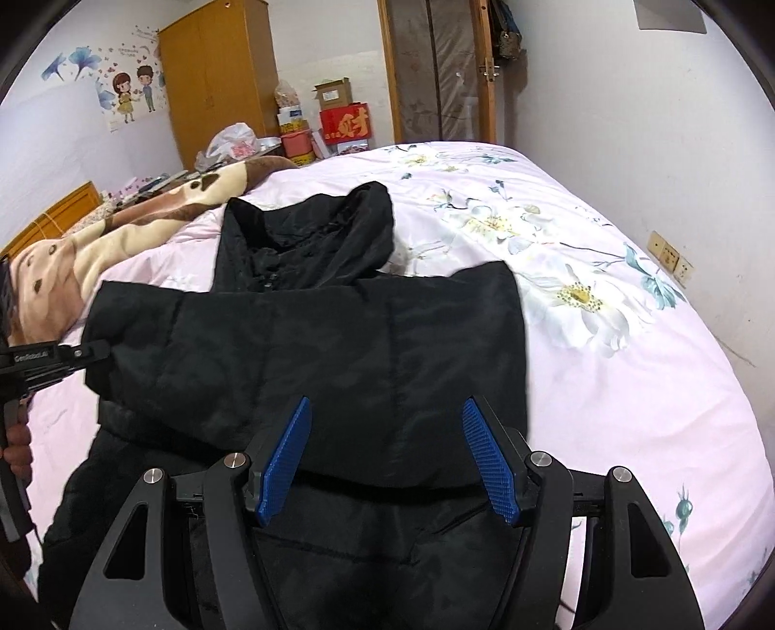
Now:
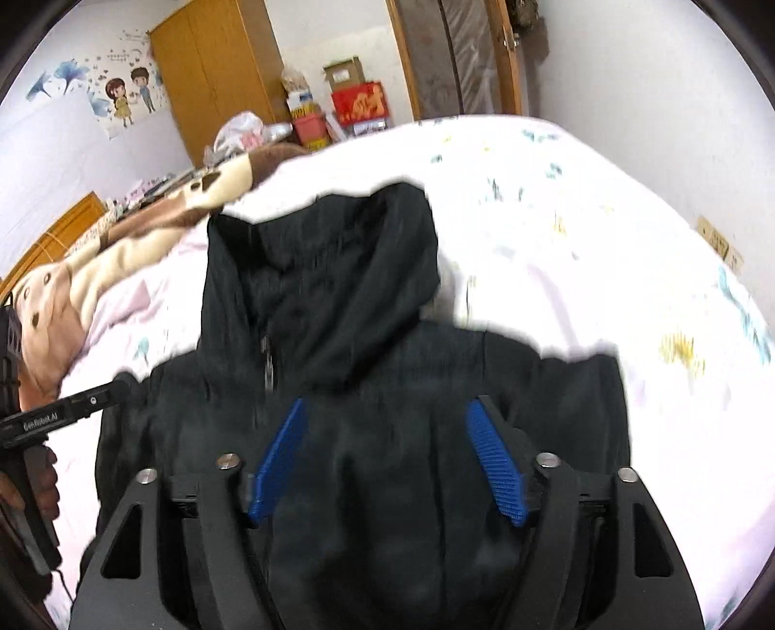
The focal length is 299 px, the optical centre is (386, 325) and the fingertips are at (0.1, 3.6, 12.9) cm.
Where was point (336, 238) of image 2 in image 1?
[322, 224]
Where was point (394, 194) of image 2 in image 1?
[367, 189]
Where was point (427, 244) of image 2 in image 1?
[386, 223]
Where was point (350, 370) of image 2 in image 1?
[329, 304]
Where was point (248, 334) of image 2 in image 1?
[253, 286]
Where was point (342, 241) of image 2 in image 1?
[327, 226]
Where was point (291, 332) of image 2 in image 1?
[285, 283]
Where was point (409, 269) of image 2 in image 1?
[372, 239]
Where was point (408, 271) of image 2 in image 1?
[372, 240]
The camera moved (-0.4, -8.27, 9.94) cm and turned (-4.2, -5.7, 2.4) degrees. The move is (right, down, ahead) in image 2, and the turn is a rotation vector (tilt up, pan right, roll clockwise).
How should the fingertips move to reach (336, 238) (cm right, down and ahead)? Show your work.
In image 1: (322, 224)
Lens distortion: too large to triangulate
Depth ≈ 34.3 cm
Right of the camera ≈ -5.9 cm
Down from the camera ≈ -10.4 cm
Offset = (right, down, depth) − fingertips = (-5.9, -10.4, 34.3) − (0.1, 3.6, 12.9) = (-6.0, -14.0, 21.4) cm
Would the fingertips close on that exact spot? no
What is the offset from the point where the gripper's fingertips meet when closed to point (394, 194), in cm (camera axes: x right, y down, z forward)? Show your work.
In image 1: (367, 189)
Lens distortion: too large to triangulate
Depth ≈ 23.5 cm
Right of the camera ≈ 0.7 cm
Down from the camera ≈ -11.1 cm
Offset = (right, down, depth) − fingertips = (0.7, -11.1, 23.5) − (0.1, 3.6, 12.9) = (0.6, -14.7, 10.6) cm
Would the fingertips close on that exact spot? no
